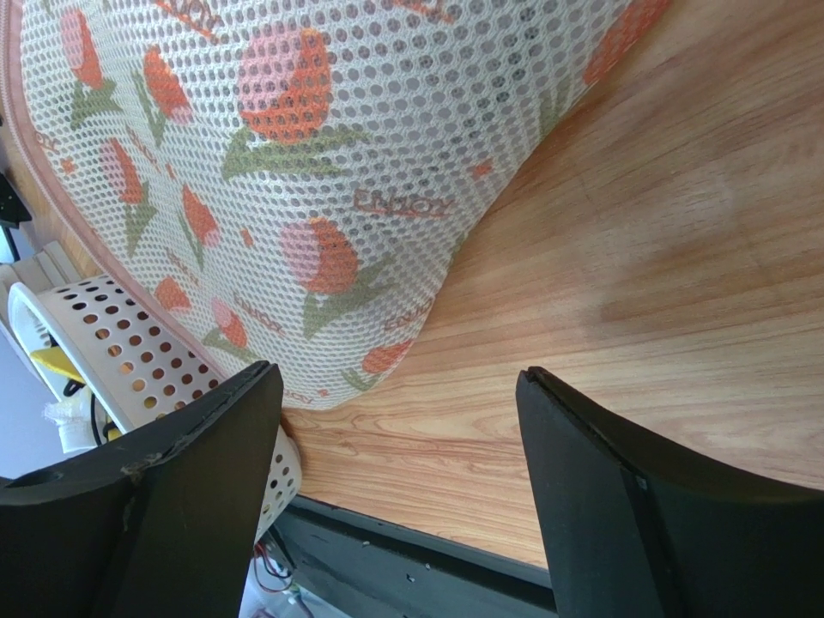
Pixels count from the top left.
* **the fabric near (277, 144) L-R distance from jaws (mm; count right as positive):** -25
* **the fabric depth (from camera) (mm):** 118
